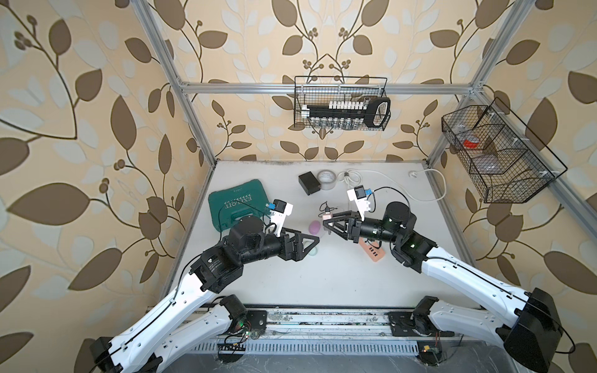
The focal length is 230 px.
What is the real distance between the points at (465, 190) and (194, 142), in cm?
127.1
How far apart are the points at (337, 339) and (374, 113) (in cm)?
78.3
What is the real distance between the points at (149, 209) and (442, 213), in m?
1.178
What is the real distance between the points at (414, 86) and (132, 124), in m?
1.026
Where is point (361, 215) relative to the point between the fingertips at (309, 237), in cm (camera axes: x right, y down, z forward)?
13.9, -6.8, -3.7
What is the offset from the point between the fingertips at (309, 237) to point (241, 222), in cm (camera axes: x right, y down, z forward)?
-14.7, -6.9, -15.1
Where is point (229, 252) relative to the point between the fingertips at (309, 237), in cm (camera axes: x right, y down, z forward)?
-17.9, 0.3, -13.2
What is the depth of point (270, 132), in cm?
111.7
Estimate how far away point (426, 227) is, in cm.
98.3
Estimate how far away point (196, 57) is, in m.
0.862
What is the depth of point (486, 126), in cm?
83.7
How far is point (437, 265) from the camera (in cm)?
51.2
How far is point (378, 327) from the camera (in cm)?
75.4
